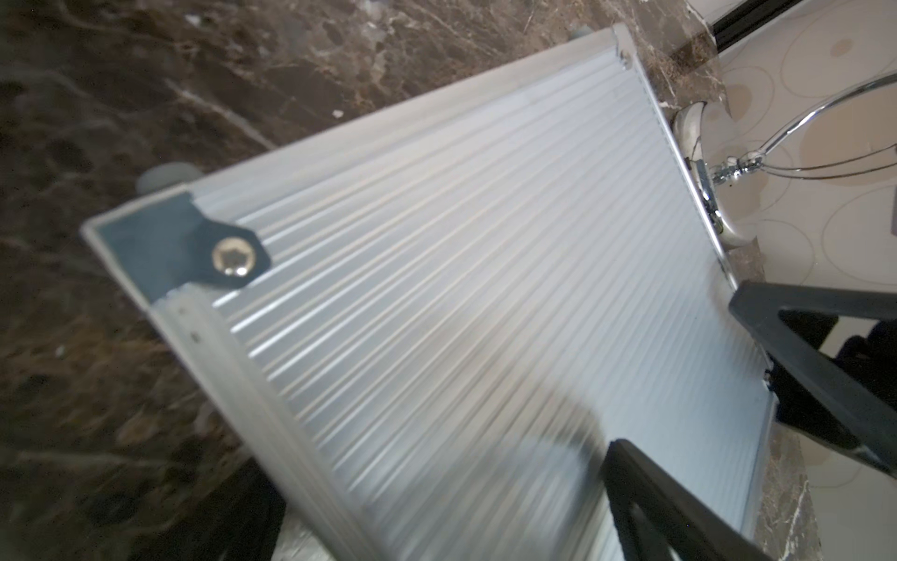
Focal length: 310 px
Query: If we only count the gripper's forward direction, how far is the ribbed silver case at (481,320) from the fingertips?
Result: 0.9 cm
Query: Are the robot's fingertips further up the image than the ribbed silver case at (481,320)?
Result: no
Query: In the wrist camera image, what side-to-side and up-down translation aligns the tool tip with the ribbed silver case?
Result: right: 1.0 cm; up: 4.1 cm
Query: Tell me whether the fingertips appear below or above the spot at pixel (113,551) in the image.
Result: above
